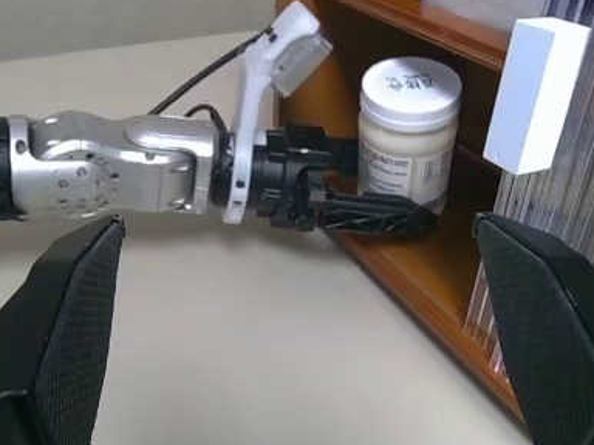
**What's the length of the vector from the spot at pixel [563, 167] to the spot at pixel [20, 305] (m)?**
0.225 meters

**What margin of depth does the spot at pixel [443, 343] have over the spot at pixel [404, 434] (m)?**
0.049 meters

**Compared with the spot at pixel [22, 158], is the spot at pixel [20, 305] closer to the camera?**
yes

**Let me know whether the spot at pixel [563, 167] is farther from the camera than 0.11 meters.**
yes

**Which is nearest the camera out of the spot at pixel [531, 99] and the spot at pixel [235, 280]?**
the spot at pixel [531, 99]

**Tell me the distance between the spot at pixel [22, 158] and the spot at pixel [235, 280]. Give it in m.**
0.156 meters

**Give an estimate of the distance between the spot at pixel [531, 99] and the spot at pixel [404, 434]. Give it in m.**
0.171 meters

